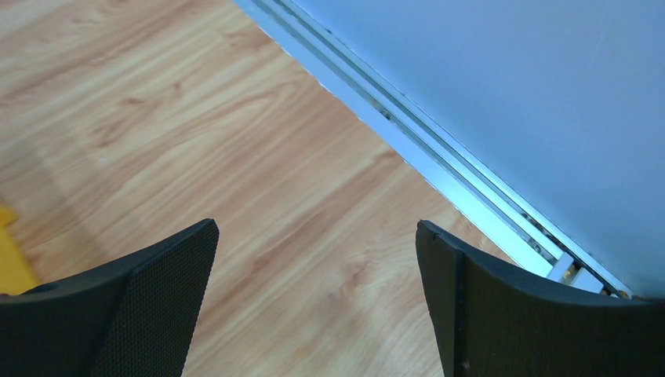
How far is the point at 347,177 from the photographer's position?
281 mm

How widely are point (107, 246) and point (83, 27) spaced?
22.3cm

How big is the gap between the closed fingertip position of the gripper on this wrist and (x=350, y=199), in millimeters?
127

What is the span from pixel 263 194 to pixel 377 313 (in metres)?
0.125

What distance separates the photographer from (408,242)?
264mm

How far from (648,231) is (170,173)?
1.264 feet

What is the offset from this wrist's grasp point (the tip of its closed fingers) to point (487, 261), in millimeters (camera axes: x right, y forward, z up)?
(53, -49, -3)

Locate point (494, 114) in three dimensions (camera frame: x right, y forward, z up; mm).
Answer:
(149, 303, 65)

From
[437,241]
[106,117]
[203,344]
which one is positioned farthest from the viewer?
[106,117]

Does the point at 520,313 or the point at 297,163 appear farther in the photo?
the point at 297,163

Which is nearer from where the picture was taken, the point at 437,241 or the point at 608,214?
the point at 437,241

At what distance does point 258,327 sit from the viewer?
0.232 meters

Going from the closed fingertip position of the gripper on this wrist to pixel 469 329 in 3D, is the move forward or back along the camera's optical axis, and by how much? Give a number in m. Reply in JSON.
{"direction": "back", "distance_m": 0.054}

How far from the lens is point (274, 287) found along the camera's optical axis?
24.3cm

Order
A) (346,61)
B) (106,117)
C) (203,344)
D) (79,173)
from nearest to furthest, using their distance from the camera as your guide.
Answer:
(203,344)
(79,173)
(106,117)
(346,61)

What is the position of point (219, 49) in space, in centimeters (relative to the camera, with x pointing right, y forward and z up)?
(-10.5, 32.3, 13.2)

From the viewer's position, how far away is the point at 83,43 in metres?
0.312

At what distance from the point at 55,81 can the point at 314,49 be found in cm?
23.7

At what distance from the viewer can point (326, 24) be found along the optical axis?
0.372 m

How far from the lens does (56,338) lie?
0.063 metres

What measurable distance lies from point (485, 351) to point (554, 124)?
9.72 inches

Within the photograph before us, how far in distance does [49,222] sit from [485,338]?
29.5 centimetres

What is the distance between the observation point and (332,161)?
286 millimetres

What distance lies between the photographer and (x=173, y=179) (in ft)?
0.878

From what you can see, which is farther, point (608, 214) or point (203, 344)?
point (608, 214)

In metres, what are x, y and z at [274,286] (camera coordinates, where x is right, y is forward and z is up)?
(-0.039, 0.243, -0.072)

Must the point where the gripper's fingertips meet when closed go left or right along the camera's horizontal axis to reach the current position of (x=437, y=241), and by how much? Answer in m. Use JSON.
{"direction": "right", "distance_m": 0.045}
